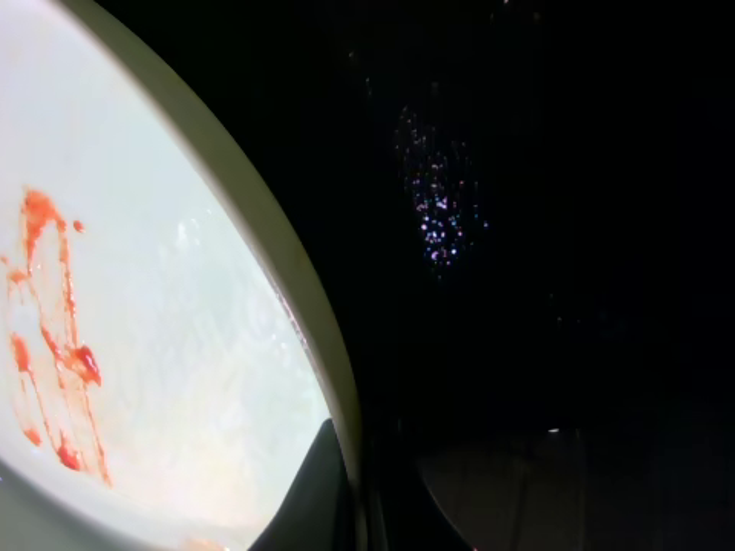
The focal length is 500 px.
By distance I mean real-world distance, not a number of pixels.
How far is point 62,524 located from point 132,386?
3.38 inches

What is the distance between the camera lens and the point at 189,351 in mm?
113

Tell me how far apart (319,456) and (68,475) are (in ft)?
0.42

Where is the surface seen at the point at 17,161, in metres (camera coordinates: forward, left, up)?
(0.108, 0.079, 0.026)

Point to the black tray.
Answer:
[550, 230]

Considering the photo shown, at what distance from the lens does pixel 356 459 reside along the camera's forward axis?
0.09 m

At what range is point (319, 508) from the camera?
0.06 m

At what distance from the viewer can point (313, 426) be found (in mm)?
106

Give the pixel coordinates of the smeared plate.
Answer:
[166, 306]

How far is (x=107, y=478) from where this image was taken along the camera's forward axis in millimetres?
151

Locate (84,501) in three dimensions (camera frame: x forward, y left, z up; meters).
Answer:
(0.161, 0.095, -0.076)

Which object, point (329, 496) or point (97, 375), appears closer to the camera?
point (329, 496)

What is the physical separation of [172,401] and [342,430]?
5.9 centimetres

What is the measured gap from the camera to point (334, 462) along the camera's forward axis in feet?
0.24

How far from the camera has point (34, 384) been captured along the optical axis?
0.14m

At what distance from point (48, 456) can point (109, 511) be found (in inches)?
1.08

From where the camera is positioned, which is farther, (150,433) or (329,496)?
(150,433)

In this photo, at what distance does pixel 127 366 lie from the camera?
0.12 meters
